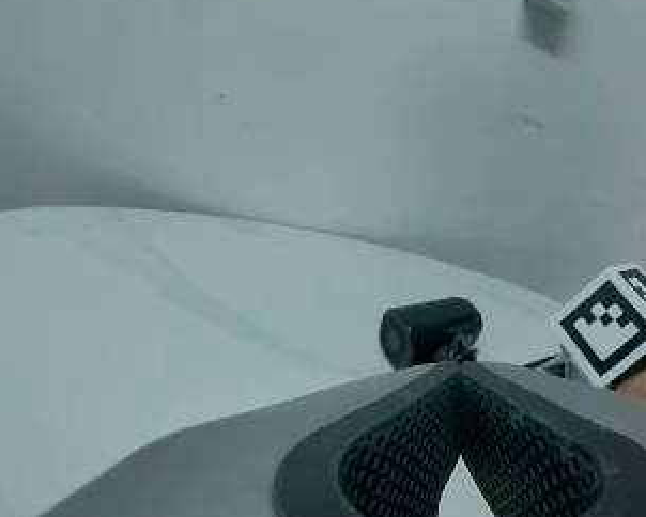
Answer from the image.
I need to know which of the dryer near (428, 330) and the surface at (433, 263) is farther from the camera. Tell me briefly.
The surface at (433, 263).
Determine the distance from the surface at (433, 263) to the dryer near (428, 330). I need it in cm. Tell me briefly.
Close to 29.4cm.
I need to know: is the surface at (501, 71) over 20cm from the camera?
yep
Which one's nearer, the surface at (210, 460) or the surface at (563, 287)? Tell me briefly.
The surface at (210, 460).
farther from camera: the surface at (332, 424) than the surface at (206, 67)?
nope
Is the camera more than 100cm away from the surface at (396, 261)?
nope
